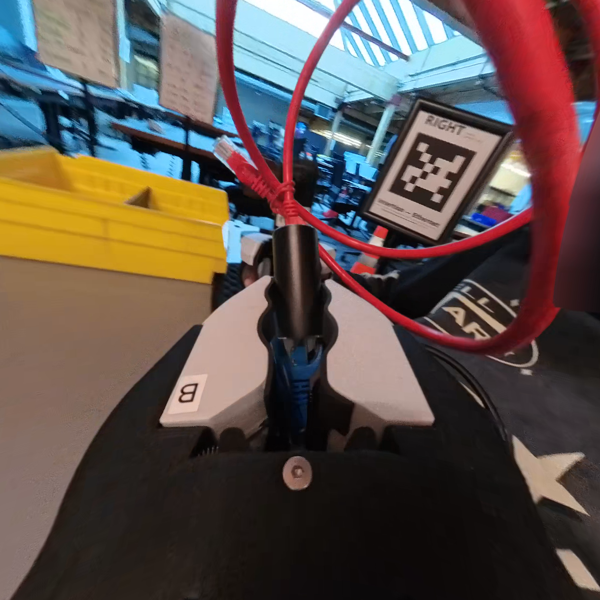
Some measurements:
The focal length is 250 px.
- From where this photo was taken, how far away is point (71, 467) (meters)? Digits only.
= 0.168
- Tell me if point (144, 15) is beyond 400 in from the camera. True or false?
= False.
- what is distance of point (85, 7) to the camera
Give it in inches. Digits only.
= 37.3
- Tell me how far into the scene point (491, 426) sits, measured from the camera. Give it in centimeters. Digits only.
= 6.1
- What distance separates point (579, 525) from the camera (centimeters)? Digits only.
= 14.4
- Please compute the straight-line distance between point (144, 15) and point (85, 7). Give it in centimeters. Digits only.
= 581.4
